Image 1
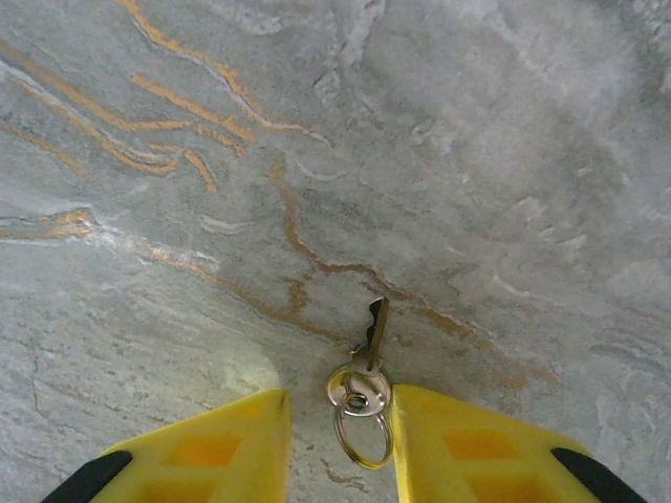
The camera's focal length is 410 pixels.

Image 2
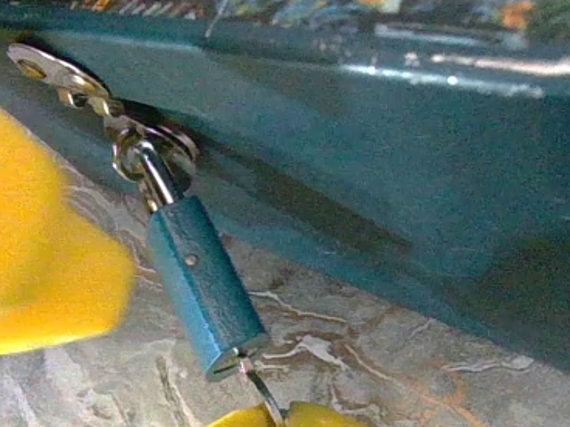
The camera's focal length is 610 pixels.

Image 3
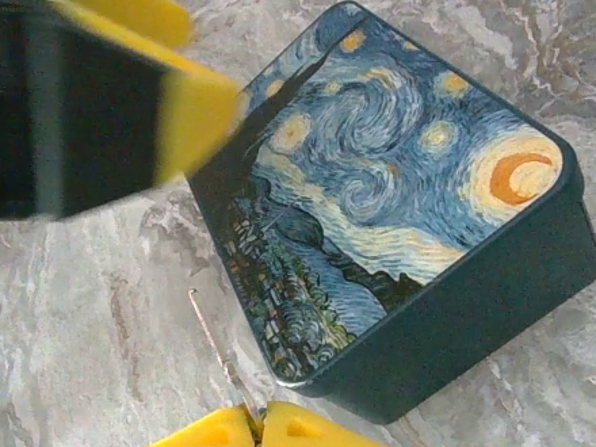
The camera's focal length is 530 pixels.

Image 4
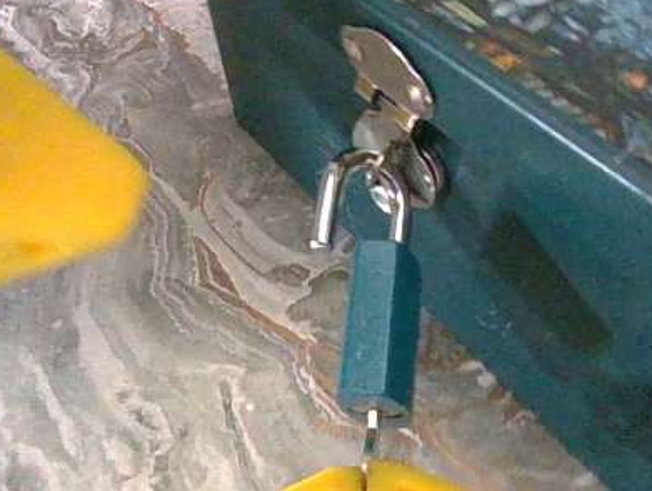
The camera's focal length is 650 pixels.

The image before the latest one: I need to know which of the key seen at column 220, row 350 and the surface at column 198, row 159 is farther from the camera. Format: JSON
{"result": "key seen at column 220, row 350"}
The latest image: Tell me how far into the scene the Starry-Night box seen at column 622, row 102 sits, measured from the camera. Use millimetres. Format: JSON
{"result_mm": 83}
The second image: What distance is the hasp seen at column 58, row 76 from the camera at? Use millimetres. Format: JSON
{"result_mm": 87}
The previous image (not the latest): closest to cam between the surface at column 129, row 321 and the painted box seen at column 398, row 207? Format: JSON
{"result": "painted box seen at column 398, row 207"}
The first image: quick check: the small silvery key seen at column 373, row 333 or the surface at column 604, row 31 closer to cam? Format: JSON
{"result": "surface at column 604, row 31"}
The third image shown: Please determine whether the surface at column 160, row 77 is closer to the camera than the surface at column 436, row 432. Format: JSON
{"result": true}
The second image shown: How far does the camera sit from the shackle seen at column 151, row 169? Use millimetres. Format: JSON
{"result_mm": 84}
